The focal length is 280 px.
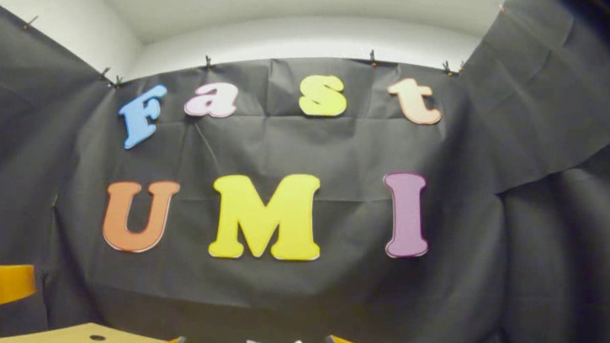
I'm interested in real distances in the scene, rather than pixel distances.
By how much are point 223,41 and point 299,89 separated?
1.294m

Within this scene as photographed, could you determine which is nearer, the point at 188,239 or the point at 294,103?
the point at 188,239

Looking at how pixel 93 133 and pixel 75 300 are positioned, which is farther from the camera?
pixel 93 133

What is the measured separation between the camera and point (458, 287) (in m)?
0.690

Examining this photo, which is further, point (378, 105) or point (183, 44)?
point (183, 44)

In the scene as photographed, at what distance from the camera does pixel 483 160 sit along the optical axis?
0.894 meters

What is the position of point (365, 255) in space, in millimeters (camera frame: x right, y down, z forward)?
(184, 271, 743)

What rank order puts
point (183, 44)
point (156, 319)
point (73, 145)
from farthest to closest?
point (183, 44), point (73, 145), point (156, 319)

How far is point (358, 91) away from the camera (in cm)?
111.3

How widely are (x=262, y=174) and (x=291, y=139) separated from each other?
0.644 ft

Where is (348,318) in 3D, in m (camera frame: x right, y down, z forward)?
(0.147, 0.478, 0.681)

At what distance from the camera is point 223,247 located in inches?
31.37

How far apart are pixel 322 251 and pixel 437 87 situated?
995 mm

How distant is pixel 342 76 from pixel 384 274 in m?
0.934

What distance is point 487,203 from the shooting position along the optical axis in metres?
0.810

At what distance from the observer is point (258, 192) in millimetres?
898

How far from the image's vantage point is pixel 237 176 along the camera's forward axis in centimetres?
93.3

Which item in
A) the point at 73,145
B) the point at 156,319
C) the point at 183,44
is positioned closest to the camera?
the point at 156,319

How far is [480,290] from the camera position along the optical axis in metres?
0.669

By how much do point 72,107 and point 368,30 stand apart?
2136 millimetres

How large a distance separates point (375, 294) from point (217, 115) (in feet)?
3.195

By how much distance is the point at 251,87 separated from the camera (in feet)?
3.829

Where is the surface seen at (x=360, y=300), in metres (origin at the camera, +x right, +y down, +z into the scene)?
(0.178, 0.418, 0.699)
